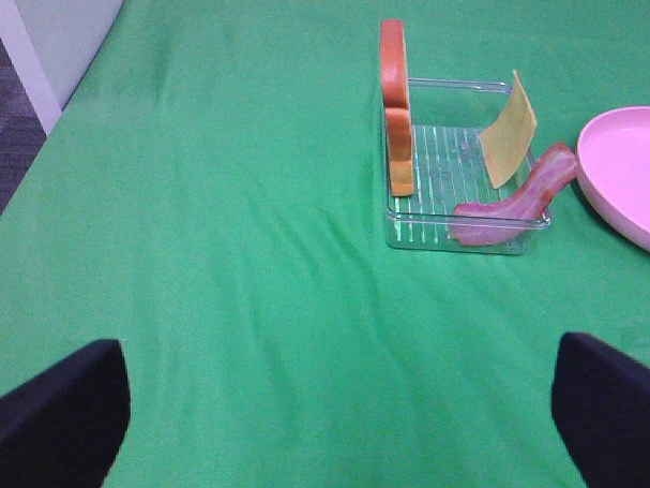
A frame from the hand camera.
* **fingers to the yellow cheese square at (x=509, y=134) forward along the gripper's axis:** 41 centimetres
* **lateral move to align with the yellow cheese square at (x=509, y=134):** 17 centimetres right
